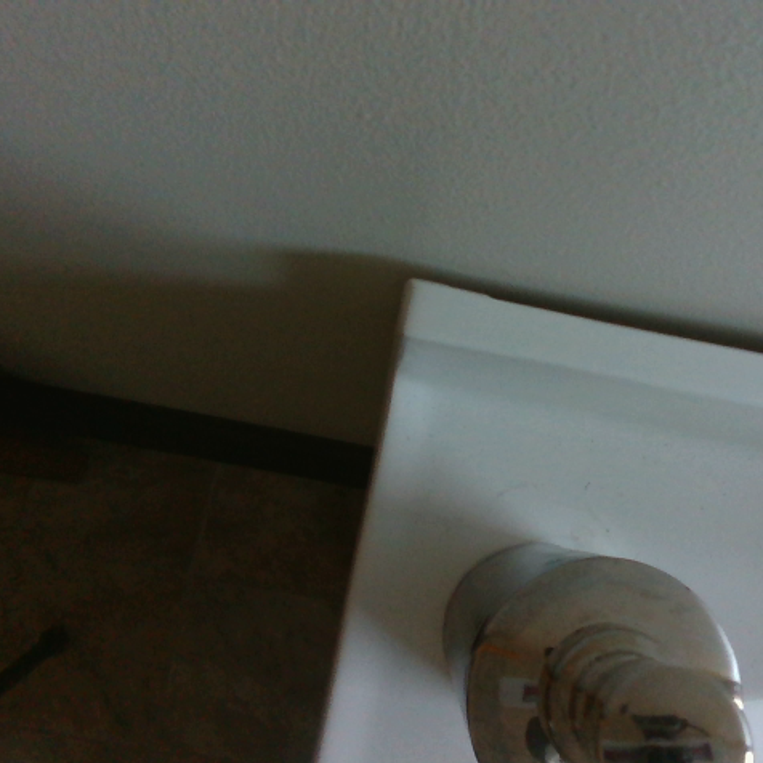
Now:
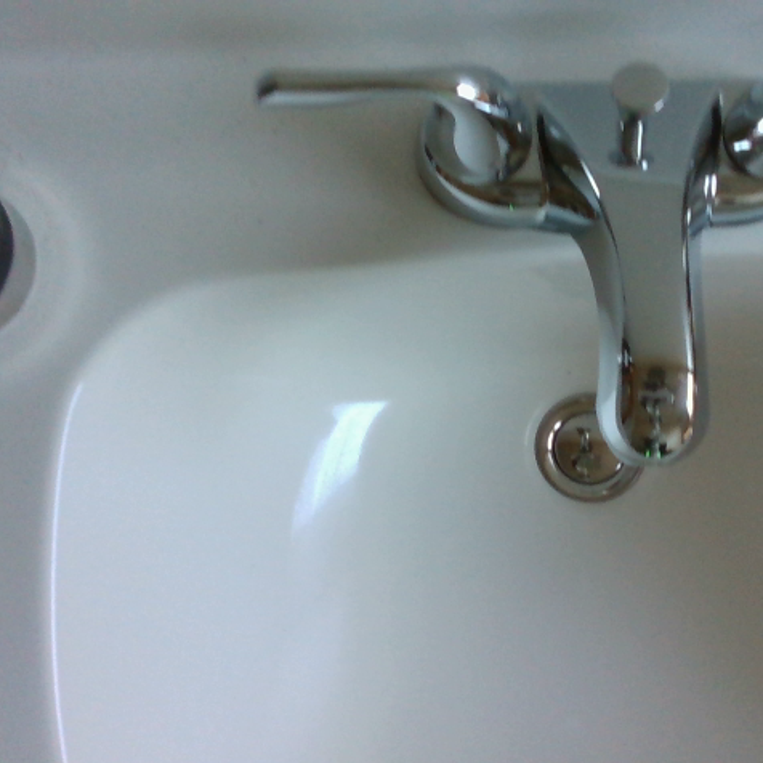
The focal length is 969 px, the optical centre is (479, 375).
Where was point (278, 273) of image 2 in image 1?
out of view
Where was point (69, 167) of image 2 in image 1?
[651, 551]
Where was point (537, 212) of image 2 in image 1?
out of view
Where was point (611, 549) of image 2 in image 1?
out of view
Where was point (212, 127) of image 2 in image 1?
out of view
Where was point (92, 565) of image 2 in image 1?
out of view
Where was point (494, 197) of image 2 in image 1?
out of view
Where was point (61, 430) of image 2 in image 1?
out of view
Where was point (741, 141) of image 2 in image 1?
out of view
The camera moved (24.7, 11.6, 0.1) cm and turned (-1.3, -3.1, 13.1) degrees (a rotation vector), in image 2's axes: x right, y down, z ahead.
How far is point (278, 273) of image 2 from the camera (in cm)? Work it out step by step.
Match in image 1: out of view, so can't triangulate
Depth by eye ≈ 35.8 cm
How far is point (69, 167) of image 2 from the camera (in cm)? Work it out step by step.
Match in image 1: (651, 551)
Lens distortion: small
Without the rotation = (651, 551) rotated by (1.3, 3.1, -13.1) degrees = (738, 481)
Parallax in x = 738 - 69 = 669 px
Pixels from centre = 738 - 479 = 259 px
Depth = (focal length * move right - pixels from centre * move ahead) / parallax = (969 * 24.7 - 259 * 0.1) / 669 = (23934.3 - 25.9) / 669 = 23908.4 / 669 = 35.7 cm
